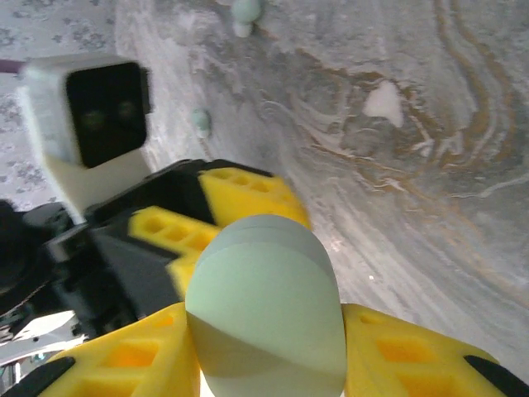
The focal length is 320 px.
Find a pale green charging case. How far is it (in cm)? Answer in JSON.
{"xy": [264, 307], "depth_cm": 7.6}
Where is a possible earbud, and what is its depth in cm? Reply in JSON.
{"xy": [200, 123], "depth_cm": 29.4}
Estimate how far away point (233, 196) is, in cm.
16.1
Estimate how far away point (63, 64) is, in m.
0.125
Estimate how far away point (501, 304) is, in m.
0.124
